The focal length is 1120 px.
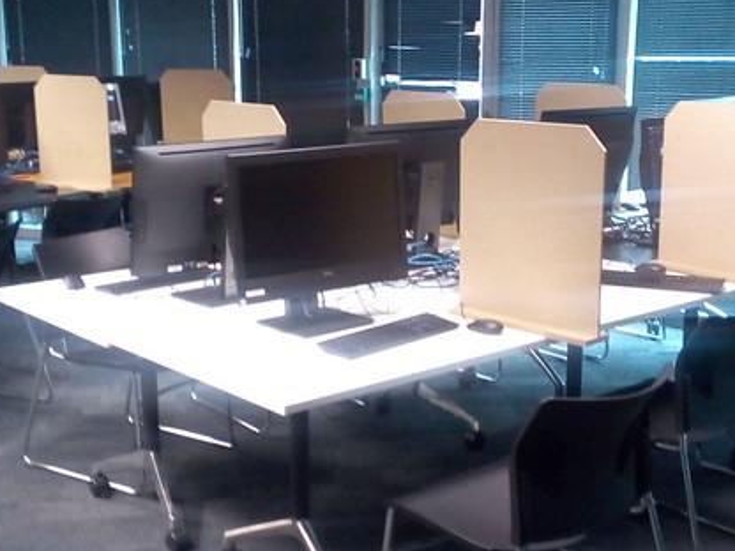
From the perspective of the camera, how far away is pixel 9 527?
134 inches

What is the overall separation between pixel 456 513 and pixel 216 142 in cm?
145

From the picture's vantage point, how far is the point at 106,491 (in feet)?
11.9

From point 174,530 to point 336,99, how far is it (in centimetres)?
454

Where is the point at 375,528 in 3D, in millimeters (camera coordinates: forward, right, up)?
(3398, 24, -775)

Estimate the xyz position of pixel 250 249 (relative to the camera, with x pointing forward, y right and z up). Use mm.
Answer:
(2911, -308, 67)

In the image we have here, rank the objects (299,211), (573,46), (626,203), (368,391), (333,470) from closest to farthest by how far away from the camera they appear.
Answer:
1. (368,391)
2. (299,211)
3. (333,470)
4. (626,203)
5. (573,46)

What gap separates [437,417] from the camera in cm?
442

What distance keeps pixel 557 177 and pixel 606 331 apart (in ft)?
1.50

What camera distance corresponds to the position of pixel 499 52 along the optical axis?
6542mm

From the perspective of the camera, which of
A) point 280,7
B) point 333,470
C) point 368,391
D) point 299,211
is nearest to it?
point 368,391

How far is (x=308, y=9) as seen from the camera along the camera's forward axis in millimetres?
7381

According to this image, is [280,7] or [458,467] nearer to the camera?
[458,467]

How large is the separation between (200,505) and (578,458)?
1629mm

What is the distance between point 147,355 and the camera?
277cm

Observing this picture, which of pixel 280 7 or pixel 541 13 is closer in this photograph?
pixel 541 13

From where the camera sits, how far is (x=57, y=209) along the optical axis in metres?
4.57

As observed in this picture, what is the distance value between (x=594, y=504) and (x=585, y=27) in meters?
4.23

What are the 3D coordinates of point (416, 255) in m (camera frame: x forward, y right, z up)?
(4.00, 0.17, 0.07)

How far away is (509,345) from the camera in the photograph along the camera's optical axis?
2.84 meters

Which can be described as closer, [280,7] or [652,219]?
[652,219]

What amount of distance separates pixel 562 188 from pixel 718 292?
2.80 feet

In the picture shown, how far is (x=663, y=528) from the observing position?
3.44 m
